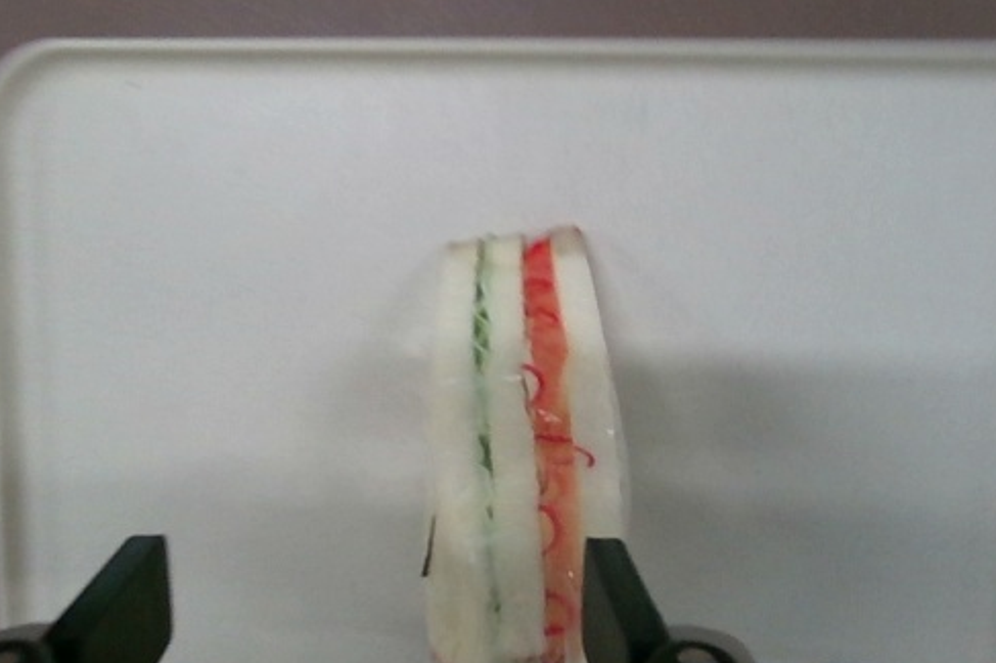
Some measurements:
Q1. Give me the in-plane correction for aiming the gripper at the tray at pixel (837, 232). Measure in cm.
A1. right 14.8 cm, then up 5.8 cm

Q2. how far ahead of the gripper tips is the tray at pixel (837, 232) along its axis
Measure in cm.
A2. 11.6 cm

